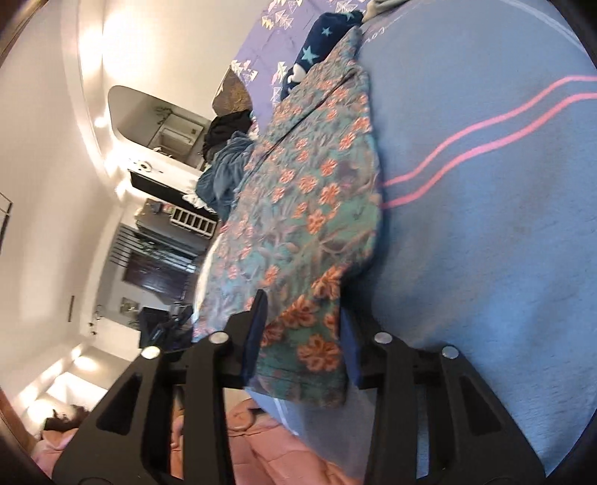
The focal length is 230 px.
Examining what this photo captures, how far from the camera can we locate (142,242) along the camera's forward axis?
433.4cm

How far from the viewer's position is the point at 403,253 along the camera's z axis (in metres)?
0.104

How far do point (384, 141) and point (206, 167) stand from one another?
162.1cm

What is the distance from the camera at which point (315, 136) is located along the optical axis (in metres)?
0.251

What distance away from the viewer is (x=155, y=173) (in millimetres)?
3180

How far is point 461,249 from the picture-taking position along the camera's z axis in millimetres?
77

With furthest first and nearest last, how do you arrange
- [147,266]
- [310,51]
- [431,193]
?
[147,266]
[310,51]
[431,193]

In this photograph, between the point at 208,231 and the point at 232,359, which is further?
the point at 208,231

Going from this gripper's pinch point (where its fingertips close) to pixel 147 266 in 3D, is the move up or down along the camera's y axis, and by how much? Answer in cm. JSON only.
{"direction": "down", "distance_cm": 68.6}

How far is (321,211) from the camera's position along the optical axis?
174mm

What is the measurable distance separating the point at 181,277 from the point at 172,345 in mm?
5083

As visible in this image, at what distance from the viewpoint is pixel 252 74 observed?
1172mm

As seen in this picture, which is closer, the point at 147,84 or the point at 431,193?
the point at 431,193

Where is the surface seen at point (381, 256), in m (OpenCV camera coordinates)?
(0.044, 0.011, 0.115)

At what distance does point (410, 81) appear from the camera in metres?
0.138

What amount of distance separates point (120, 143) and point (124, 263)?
2.942 meters

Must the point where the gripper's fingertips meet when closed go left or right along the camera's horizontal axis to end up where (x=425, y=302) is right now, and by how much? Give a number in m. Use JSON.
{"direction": "right", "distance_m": 0.053}

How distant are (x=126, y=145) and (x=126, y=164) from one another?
606 millimetres

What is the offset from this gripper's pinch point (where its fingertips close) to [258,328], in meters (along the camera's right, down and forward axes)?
(-0.019, 0.004, -0.037)

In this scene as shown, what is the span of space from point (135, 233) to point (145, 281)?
1117mm

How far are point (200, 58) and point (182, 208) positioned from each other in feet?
11.720

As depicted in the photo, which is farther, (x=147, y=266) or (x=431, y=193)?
(x=147, y=266)

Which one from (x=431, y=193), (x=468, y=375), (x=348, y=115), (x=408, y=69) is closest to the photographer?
(x=468, y=375)

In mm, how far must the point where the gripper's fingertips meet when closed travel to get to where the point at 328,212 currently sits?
67

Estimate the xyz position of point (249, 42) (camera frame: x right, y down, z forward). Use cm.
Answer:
(-31.8, -123.2, 104.7)

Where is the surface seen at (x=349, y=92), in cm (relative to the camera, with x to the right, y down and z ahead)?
(5.8, -16.3, 22.0)

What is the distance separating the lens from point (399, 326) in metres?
0.091
